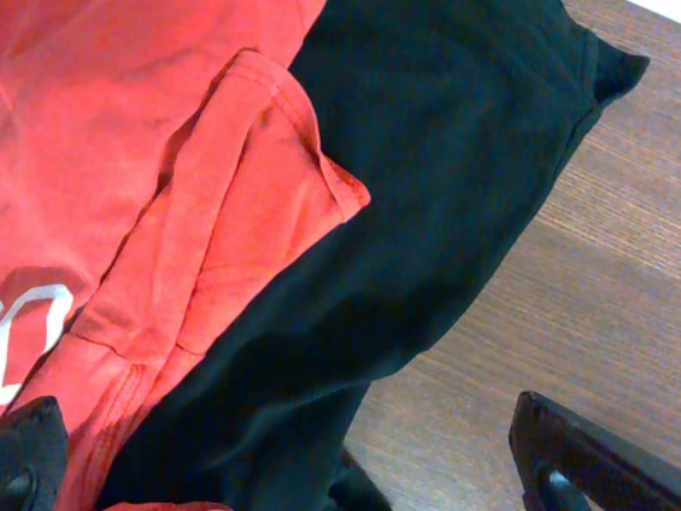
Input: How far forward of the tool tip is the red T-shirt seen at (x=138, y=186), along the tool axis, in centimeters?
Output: 13.1 centimeters more.
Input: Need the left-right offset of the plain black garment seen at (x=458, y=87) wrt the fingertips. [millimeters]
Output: Roughly 89 millimeters to the right.
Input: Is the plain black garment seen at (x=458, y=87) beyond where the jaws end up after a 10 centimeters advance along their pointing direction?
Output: Yes
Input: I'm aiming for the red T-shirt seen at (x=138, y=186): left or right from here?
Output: Hmm, left.
